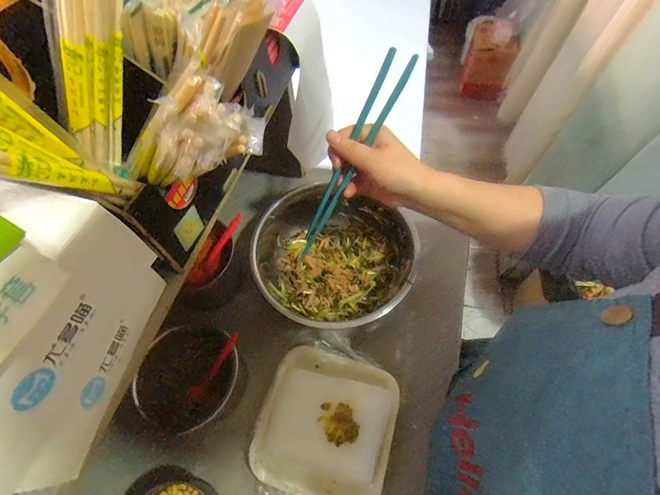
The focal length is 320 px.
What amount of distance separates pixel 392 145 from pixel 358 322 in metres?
0.203

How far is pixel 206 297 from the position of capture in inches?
17.53

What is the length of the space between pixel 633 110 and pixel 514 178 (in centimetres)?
81.4

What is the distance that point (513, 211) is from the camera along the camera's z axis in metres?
0.337

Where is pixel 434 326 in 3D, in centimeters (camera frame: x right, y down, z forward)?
(14.8, 11.1, 45.1)

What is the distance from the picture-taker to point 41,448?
175 mm

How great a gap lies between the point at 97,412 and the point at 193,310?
225mm

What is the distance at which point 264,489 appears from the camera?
0.352 m

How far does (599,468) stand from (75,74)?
0.380 metres

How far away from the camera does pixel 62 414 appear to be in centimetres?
18.3

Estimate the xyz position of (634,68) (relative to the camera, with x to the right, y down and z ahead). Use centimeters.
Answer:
(89.3, -52.3, 93.6)

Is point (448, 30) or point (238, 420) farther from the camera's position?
point (448, 30)

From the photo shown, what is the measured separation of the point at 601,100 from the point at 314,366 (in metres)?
1.264

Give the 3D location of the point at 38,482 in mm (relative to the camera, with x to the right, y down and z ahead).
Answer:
(-163, 131, 179)

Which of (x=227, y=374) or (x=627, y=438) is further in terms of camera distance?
(x=227, y=374)

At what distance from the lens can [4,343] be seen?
0.403ft

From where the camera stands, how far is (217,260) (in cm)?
46.1

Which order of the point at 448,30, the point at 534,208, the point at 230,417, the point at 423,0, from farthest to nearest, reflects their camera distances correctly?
1. the point at 448,30
2. the point at 423,0
3. the point at 230,417
4. the point at 534,208

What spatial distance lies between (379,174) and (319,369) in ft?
0.860

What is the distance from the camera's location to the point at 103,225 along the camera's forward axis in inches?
6.82

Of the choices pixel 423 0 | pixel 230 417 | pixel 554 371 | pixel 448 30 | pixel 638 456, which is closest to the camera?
pixel 638 456

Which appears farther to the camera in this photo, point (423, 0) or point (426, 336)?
point (423, 0)

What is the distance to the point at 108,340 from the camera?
0.211 meters
